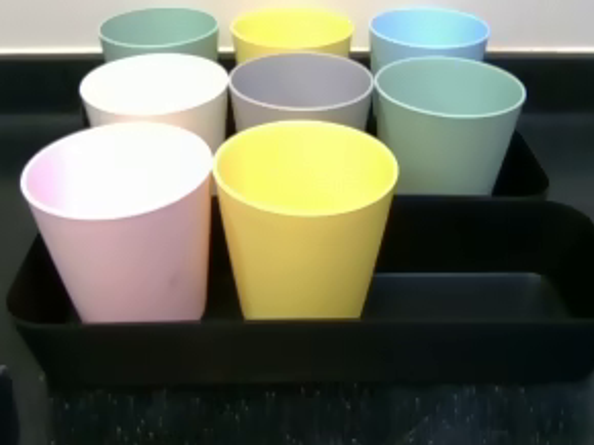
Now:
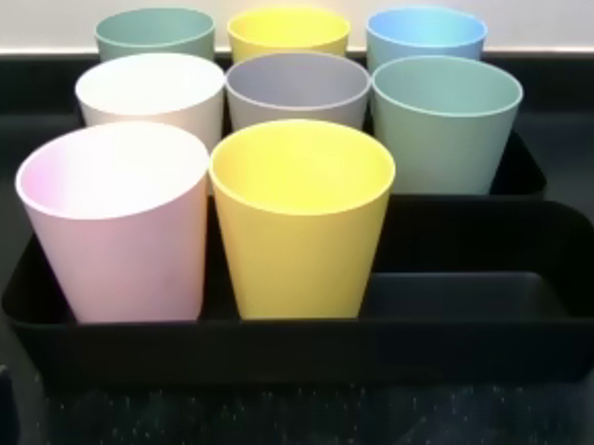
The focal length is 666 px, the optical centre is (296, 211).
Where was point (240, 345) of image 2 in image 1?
[243, 345]
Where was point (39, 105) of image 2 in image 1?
[44, 105]
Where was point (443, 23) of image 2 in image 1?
[446, 24]
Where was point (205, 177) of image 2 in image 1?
[209, 178]
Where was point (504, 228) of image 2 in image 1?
[507, 229]
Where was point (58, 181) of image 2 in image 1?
[63, 181]
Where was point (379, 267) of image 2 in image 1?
[382, 268]
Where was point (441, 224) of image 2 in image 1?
[444, 225]
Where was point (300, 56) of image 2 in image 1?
[303, 56]
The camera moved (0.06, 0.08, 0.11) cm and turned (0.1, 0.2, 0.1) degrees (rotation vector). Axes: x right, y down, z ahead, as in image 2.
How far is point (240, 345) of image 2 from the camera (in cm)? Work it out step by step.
Same point in image 1: (243, 345)
Lens distortion: small
With the camera's turn undone = (243, 345) rotated by (-0.1, -0.2, -0.1) degrees = (241, 346)
Disparity in x = 241 - 240 = 1 px, too small to triangulate
Depth ≈ 26.6 cm
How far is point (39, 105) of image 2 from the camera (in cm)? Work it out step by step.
Same point in image 1: (44, 105)
Lens distortion: small
With the camera's turn undone = (44, 105) rotated by (-0.1, -0.2, -0.1) degrees = (41, 106)
Disparity in x = 41 - 39 = 2 px, too small to triangulate
Depth ≈ 50.2 cm
